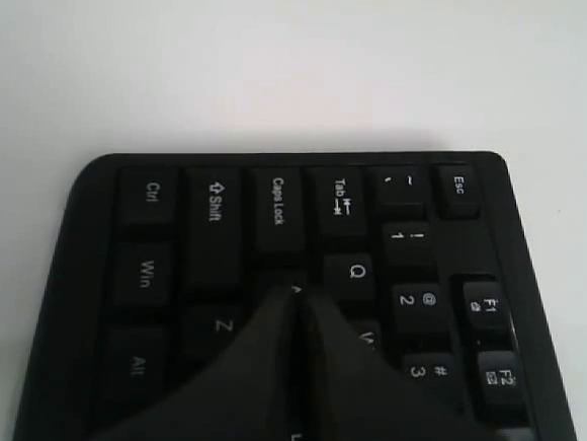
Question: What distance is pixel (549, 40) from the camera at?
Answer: 8.4 inches

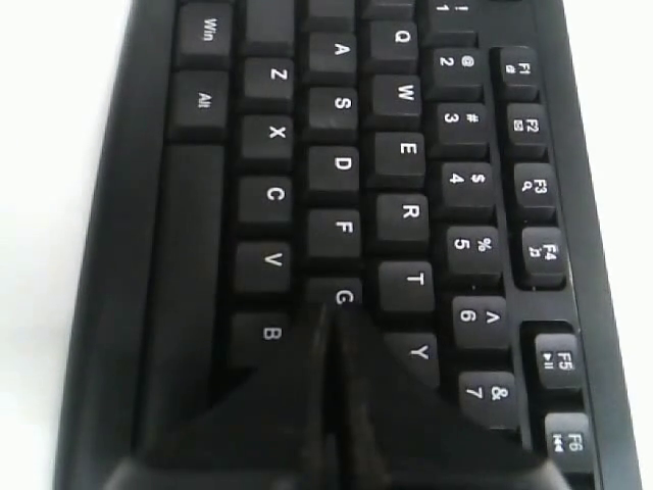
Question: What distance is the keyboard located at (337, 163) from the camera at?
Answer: 5.6 inches

